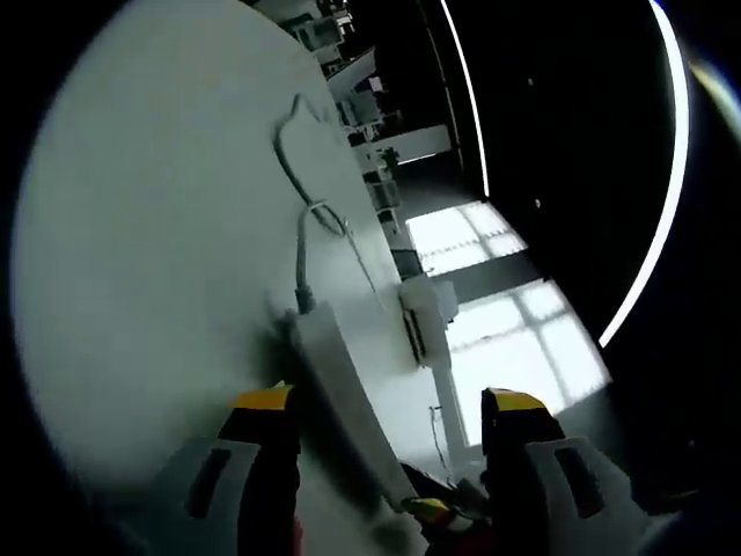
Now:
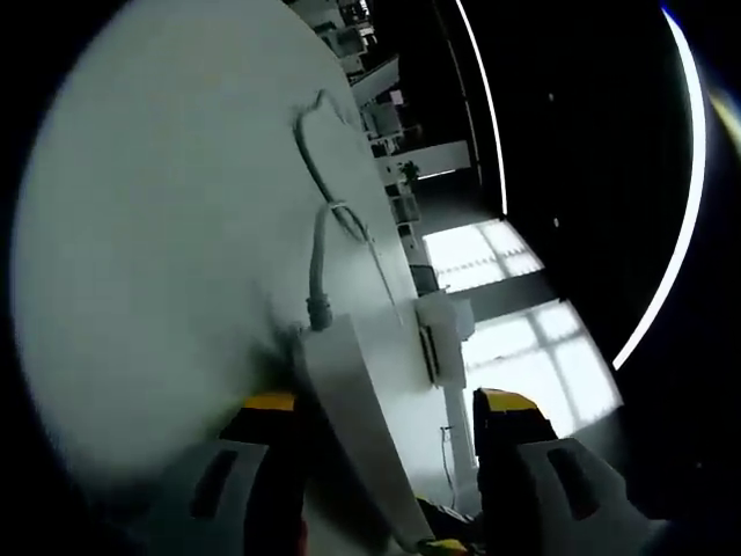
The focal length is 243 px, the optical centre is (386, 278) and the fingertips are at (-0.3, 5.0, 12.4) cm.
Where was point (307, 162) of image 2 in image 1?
[286, 169]
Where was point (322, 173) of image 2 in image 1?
[300, 178]
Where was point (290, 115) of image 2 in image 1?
[269, 129]
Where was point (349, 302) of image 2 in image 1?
[330, 291]
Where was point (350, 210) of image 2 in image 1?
[328, 207]
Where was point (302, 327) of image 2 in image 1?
[293, 312]
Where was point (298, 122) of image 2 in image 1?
[277, 135]
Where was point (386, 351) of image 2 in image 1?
[369, 336]
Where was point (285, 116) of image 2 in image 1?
[264, 129]
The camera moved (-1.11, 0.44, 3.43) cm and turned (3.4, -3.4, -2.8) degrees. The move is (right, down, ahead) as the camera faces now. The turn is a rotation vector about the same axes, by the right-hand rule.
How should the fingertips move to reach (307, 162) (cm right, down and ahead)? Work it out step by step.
In image 1: (286, 169)
Lens distortion: too large to triangulate
Depth by eye ≈ 20.6 cm
Right of the camera ≈ -7.6 cm
Down from the camera ≈ -11.1 cm
Offset = (right, down, depth) - fingertips = (-7.6, -11.1, 20.6) - (-0.3, 5.0, 12.4) = (-7.3, -16.1, 8.2) cm
Would the fingertips close on that exact spot? no
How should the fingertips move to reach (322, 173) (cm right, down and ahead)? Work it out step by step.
In image 1: (300, 178)
Lens distortion: too large to triangulate
Depth by eye ≈ 23.8 cm
Right of the camera ≈ -6.9 cm
Down from the camera ≈ -11.3 cm
Offset = (right, down, depth) - fingertips = (-6.9, -11.3, 23.8) - (-0.3, 5.0, 12.4) = (-6.6, -16.3, 11.4) cm
Would the fingertips close on that exact spot? no
